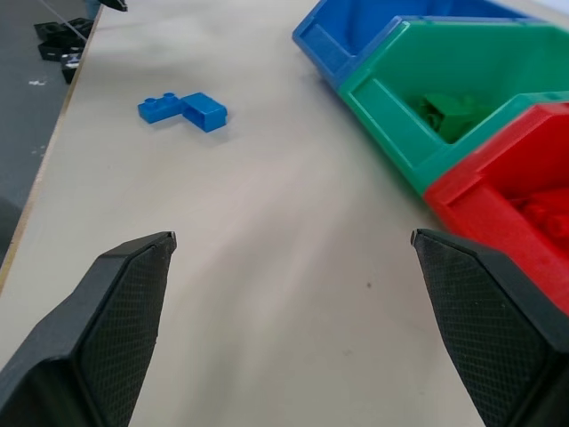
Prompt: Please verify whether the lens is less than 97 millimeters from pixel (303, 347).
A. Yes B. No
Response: B

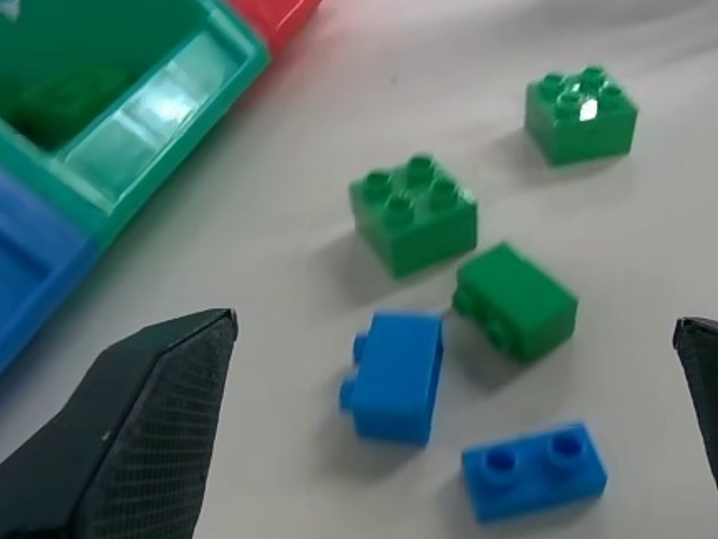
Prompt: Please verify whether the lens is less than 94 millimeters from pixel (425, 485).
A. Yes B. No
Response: B

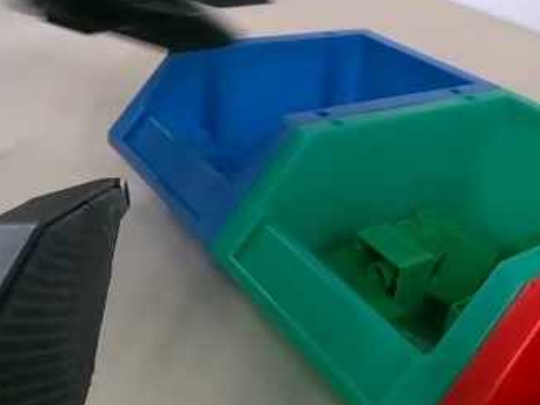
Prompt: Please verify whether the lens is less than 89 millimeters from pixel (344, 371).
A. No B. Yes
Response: A

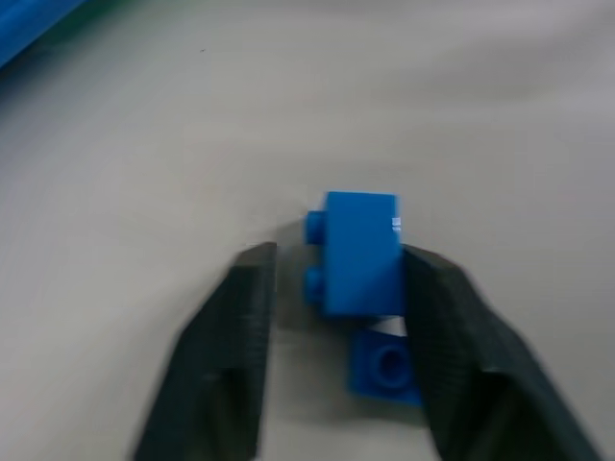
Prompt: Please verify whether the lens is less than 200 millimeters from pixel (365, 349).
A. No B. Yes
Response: B

